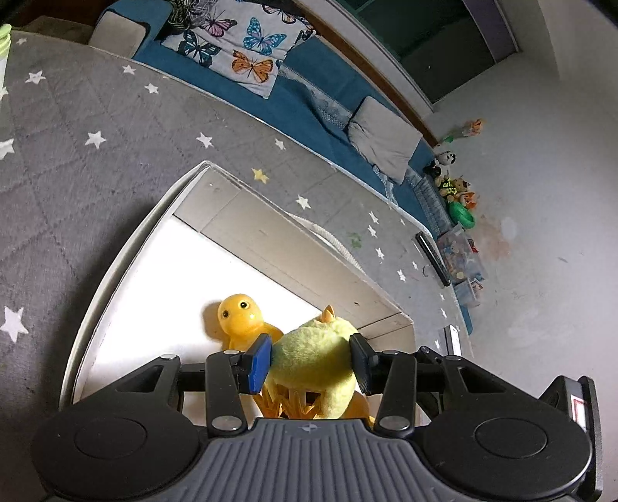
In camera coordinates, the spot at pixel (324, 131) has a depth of one hundred fifty-three centimetres.
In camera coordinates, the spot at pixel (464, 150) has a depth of two hundred twenty-two centimetres.
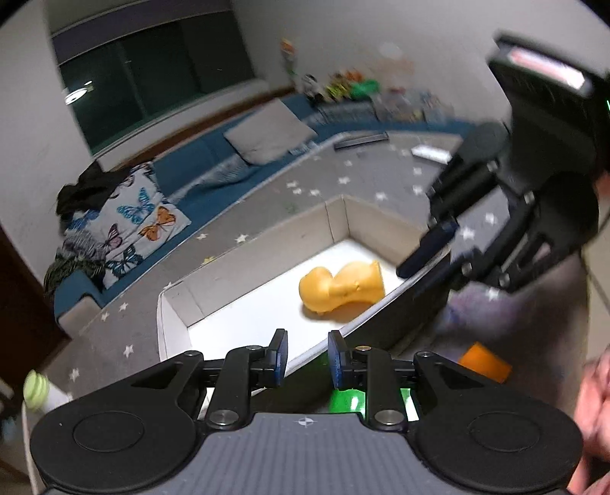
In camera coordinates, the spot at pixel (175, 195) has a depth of one hundred sixty-nine centimetres.
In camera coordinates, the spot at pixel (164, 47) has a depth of one hundred eighty-four centimetres.
